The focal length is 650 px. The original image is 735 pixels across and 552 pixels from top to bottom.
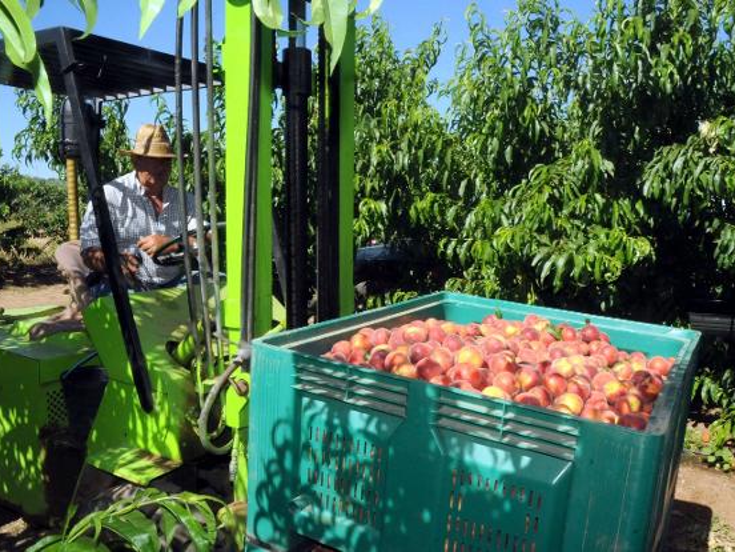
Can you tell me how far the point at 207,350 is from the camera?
2.27 metres

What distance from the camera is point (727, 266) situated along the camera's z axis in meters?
3.74

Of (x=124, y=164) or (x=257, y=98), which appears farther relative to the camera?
(x=124, y=164)

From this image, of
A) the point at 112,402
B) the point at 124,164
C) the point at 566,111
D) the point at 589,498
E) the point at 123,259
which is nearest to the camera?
the point at 589,498

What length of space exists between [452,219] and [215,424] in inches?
92.0

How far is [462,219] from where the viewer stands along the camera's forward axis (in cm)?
439

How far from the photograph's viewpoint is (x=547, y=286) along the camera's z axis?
404 cm

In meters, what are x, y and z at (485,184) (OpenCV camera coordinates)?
(0.77, -0.59, 4.24)

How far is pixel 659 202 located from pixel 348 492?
10.3 feet

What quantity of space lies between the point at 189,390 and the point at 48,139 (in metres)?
7.07

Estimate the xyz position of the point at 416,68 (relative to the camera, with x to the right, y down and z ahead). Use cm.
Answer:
(38, -163, 512)

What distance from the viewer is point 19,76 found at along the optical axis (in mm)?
3029

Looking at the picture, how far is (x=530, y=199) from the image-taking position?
3.70 metres

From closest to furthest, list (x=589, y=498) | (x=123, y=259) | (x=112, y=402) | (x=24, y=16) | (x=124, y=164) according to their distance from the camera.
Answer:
(x=24, y=16)
(x=589, y=498)
(x=112, y=402)
(x=123, y=259)
(x=124, y=164)

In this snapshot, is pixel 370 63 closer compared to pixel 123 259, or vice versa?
pixel 123 259

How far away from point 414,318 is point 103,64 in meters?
1.60

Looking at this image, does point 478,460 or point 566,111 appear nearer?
point 478,460

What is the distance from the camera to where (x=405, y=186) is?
465cm

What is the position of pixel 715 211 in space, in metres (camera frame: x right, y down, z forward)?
(2.11, -0.39, 3.94)

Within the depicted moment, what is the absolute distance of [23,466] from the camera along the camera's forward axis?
290 cm

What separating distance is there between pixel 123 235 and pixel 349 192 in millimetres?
1509

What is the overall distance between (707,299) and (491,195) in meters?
1.62

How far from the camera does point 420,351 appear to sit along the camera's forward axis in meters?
2.07
